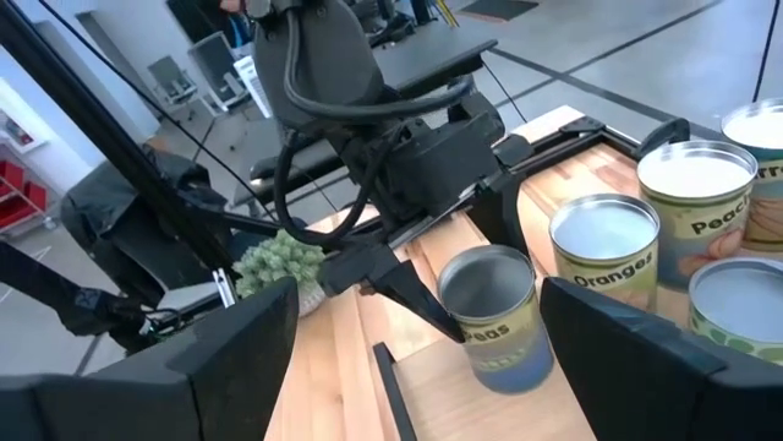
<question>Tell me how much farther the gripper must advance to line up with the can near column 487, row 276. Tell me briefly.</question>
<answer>153 millimeters from the fingertips.</answer>
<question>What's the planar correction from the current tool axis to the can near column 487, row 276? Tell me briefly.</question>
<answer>Move 59 millimeters right and 77 millimeters down.</answer>
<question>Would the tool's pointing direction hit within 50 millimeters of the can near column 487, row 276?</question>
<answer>no</answer>
